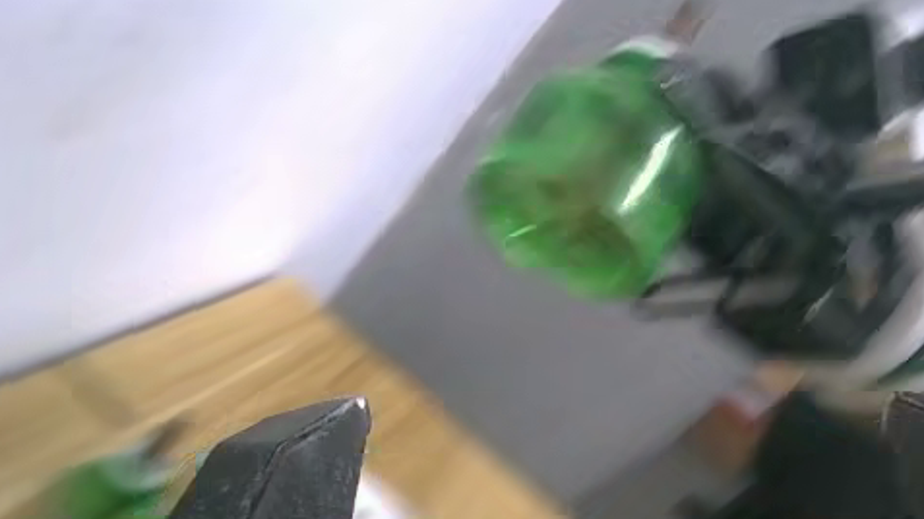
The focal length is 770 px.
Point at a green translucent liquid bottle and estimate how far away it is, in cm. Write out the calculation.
Location: (587, 190)
Opposite edges: (534, 268), (656, 86)
Apparent size = √((656 − 534)² + (268 − 86)²) = 219 px
Physical size ≈ 5.3 cm
Depth = focal length × physical size / apparent size = 770 × 5.3 / 219 = 18.6 cm
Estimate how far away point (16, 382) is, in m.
0.33
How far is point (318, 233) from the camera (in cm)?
57.8
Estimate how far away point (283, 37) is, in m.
0.33
